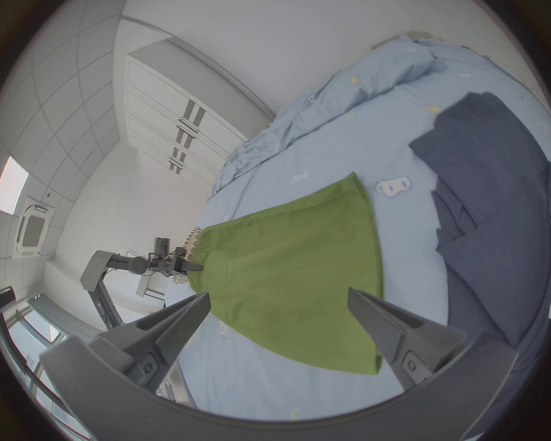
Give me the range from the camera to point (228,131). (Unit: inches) 47.0 inches
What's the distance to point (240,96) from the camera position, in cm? 121.9 centimetres
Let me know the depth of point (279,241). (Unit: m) 0.268 metres
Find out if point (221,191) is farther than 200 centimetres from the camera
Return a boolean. False
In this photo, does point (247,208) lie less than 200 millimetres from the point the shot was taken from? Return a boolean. False
